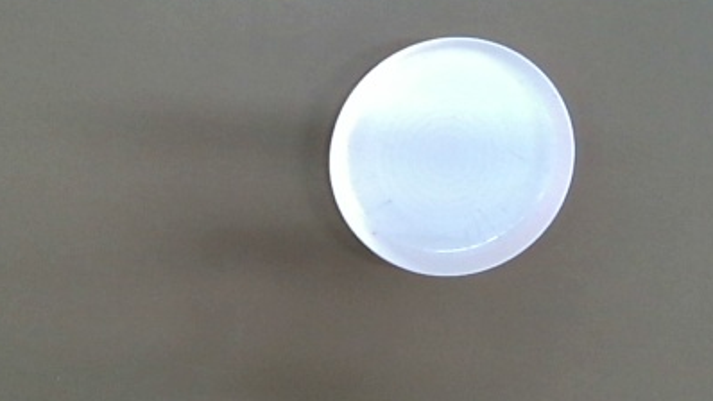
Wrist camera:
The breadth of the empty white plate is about 187 mm.
